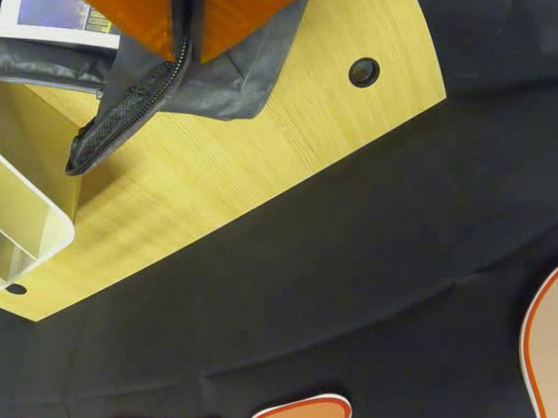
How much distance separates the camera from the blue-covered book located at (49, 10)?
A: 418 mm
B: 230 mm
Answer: B
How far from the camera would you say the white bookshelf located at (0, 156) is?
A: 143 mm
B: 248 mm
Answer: B
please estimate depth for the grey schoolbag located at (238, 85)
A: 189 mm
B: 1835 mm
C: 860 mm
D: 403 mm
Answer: D
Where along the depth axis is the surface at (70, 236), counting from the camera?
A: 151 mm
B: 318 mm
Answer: B
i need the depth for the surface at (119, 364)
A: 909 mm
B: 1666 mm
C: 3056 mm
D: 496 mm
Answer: D
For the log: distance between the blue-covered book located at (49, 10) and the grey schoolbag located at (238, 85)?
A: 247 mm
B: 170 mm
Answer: A
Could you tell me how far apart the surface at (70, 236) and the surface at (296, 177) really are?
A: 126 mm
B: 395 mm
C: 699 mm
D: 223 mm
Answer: B
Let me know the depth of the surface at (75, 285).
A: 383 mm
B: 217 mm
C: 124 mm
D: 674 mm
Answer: D
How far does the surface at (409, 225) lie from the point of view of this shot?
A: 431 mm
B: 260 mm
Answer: A
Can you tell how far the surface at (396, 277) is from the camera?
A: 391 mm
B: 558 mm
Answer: A
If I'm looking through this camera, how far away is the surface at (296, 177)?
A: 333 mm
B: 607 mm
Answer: B
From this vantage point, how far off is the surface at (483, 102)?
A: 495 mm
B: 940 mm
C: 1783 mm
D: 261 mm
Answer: A
